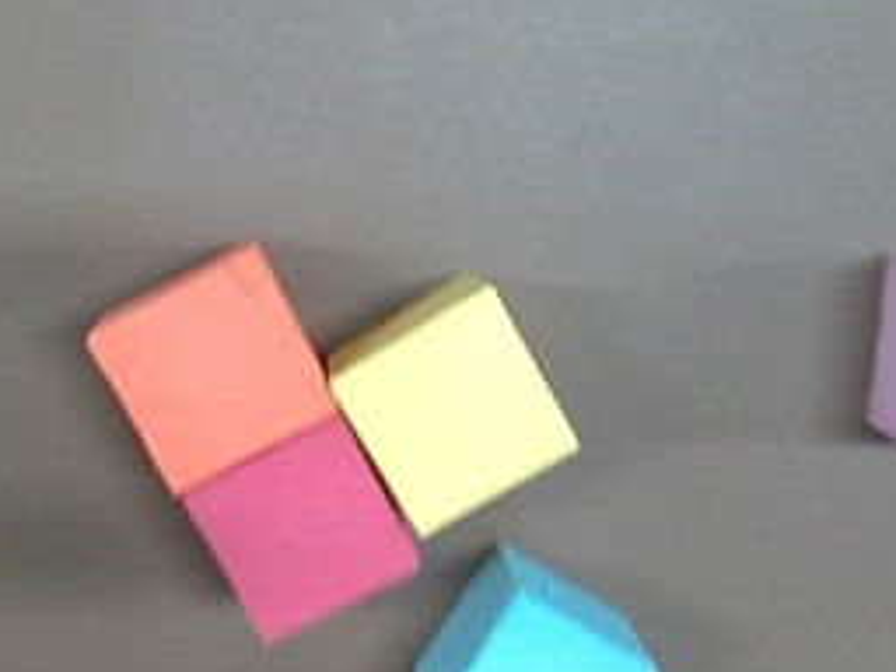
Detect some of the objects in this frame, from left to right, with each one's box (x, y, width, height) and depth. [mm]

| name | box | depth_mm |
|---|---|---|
| orange cube | [88, 242, 248, 255] | 439 |
| pink cube | [186, 420, 234, 224] | 454 |
| yellow cube | [329, 276, 249, 263] | 439 |

